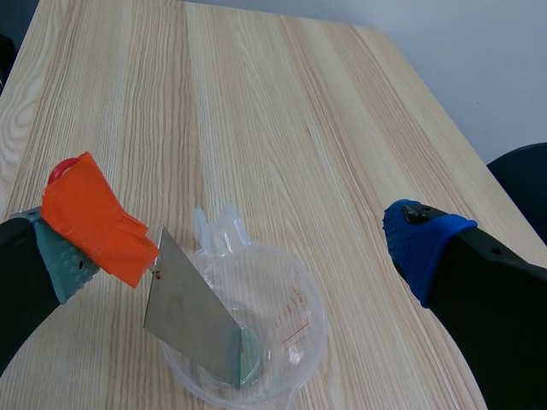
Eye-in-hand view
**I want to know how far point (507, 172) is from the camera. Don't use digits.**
forty-five centimetres

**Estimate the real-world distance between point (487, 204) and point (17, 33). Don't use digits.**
one hundred four centimetres

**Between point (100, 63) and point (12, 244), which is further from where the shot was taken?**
point (100, 63)

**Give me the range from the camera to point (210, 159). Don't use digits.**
thirty-six centimetres

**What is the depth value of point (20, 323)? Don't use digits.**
eight centimetres

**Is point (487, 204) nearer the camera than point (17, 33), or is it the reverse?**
point (487, 204)

